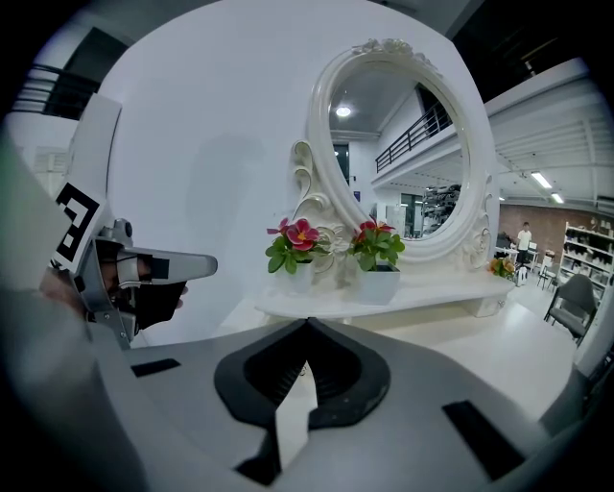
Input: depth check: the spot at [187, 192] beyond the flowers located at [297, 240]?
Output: yes
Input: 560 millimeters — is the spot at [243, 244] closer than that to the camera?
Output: yes
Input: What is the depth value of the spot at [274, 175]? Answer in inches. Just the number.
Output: 13.6
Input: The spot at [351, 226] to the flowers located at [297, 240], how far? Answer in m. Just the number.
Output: 0.139
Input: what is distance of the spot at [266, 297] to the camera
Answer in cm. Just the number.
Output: 26.8
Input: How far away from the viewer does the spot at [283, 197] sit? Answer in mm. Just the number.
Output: 355
